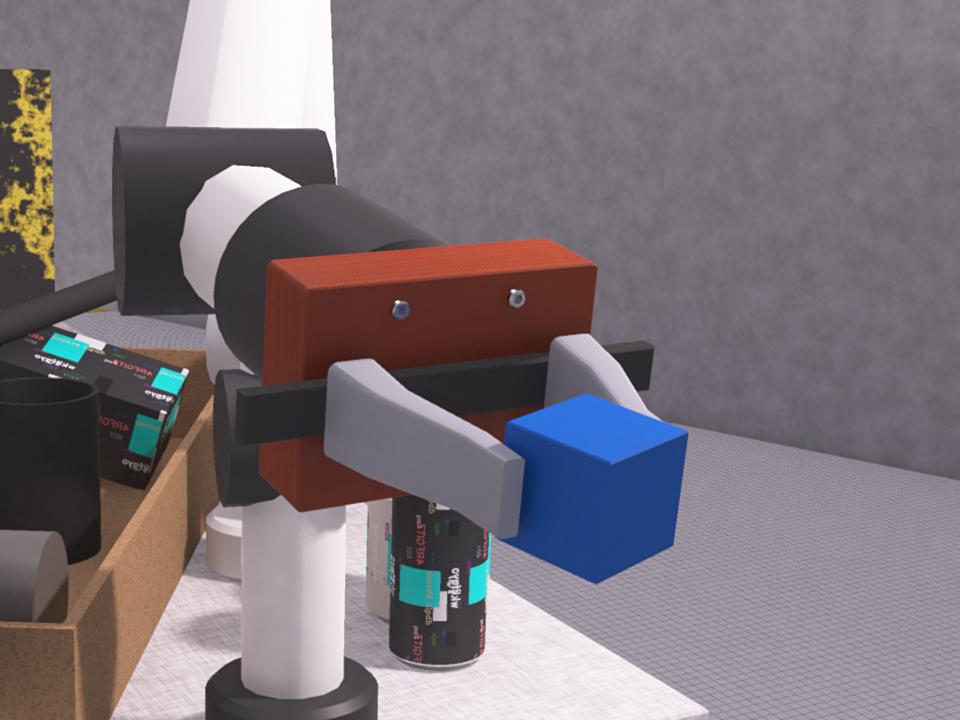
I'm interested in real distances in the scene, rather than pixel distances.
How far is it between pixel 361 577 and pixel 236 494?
1.007 feet

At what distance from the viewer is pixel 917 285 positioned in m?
3.902

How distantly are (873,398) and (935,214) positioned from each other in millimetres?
469

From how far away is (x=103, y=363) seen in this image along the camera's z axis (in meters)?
1.199

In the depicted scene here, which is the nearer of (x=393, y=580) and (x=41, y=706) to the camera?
(x=41, y=706)

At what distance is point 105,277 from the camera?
4.058 feet

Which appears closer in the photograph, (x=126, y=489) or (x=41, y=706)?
(x=41, y=706)

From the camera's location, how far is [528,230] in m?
4.542

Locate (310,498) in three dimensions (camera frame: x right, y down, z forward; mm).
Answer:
(-43, 35, 424)

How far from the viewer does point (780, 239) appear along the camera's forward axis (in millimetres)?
4095

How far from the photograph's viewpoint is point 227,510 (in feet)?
3.452

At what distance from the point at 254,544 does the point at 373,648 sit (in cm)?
18.6

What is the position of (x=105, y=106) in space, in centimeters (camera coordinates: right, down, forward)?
(-122.8, -83.1, 547.9)

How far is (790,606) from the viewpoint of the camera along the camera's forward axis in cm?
305.3

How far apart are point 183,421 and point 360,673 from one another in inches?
22.35

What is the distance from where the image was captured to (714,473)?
12.809 ft

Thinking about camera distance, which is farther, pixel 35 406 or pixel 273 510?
pixel 35 406

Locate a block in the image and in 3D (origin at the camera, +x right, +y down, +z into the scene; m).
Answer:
(596, 485), at (0.025, 0.027, 0.361)
